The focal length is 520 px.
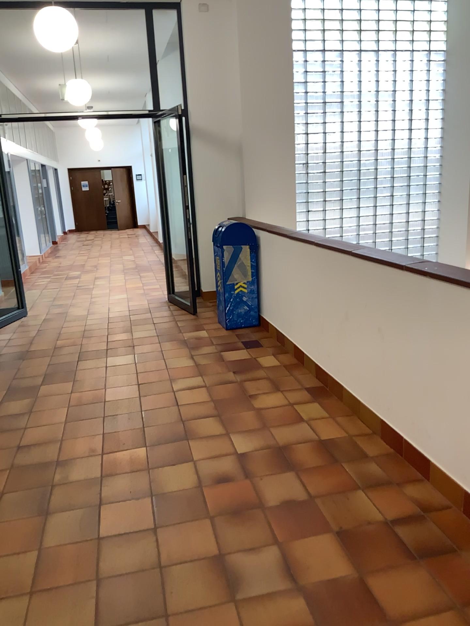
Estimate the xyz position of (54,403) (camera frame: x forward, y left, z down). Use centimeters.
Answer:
(370, 128, 69)

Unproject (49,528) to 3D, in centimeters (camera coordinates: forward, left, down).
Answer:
(235, 84, 100)

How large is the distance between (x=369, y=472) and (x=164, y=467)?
3.54 ft

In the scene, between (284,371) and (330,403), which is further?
(284,371)

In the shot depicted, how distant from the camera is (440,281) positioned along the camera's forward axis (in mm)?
2355

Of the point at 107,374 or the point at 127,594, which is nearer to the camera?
the point at 127,594

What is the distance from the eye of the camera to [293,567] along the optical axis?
2031 mm

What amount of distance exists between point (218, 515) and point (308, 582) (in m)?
0.55

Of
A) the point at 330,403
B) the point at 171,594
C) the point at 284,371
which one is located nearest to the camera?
the point at 171,594

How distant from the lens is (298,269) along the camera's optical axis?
4.19m

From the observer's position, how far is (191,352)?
4578mm

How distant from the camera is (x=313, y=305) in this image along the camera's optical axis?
3949mm

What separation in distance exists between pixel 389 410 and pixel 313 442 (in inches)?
18.2

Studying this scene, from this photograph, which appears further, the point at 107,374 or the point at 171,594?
the point at 107,374

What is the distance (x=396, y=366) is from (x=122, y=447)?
1619 mm

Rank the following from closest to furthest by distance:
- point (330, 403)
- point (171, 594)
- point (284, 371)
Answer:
point (171, 594), point (330, 403), point (284, 371)

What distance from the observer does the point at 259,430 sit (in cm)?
314

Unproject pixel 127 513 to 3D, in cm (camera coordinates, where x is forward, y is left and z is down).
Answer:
(242, 50, 97)

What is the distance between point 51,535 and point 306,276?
2548 mm

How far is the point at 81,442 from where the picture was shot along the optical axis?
122 inches

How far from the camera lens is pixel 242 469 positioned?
2732 mm

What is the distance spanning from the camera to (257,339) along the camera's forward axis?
486 centimetres

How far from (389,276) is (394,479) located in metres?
1.04
